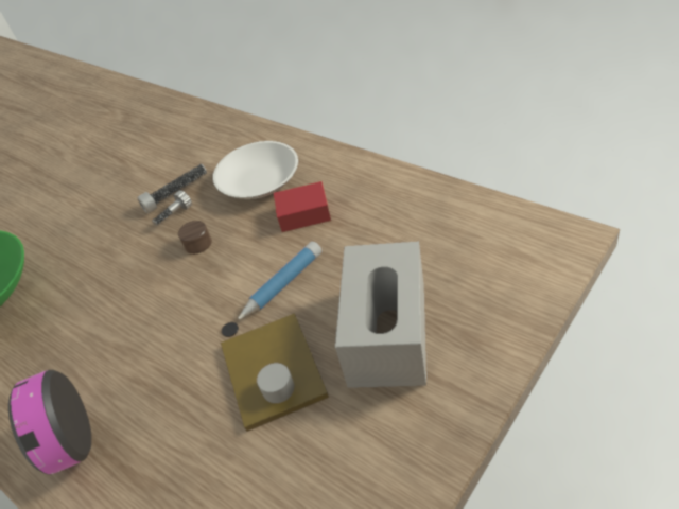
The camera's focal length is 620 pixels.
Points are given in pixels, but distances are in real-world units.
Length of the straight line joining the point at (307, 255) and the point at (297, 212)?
6.1 cm
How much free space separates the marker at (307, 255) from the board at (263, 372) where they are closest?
1.9 cm
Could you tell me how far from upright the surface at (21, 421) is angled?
62°
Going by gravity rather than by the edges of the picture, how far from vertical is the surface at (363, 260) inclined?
90°
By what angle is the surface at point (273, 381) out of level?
0°
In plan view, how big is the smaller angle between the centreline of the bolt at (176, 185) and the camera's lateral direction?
40°
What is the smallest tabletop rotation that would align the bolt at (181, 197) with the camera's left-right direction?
50°
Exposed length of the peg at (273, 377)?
1.9 cm
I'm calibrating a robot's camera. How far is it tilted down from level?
46°
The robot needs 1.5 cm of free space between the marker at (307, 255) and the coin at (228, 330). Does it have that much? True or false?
false
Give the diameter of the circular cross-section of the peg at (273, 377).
2.9 cm
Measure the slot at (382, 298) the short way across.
2.8 cm
